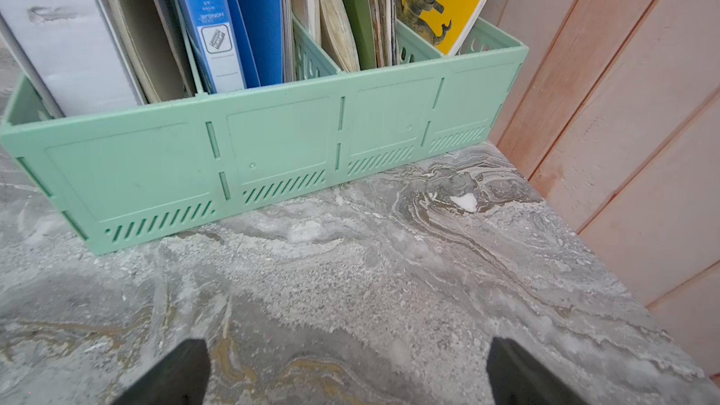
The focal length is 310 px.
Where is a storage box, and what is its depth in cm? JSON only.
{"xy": [145, 171], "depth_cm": 17.0}
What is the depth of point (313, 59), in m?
0.226
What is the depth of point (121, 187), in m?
0.171
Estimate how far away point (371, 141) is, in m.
0.234
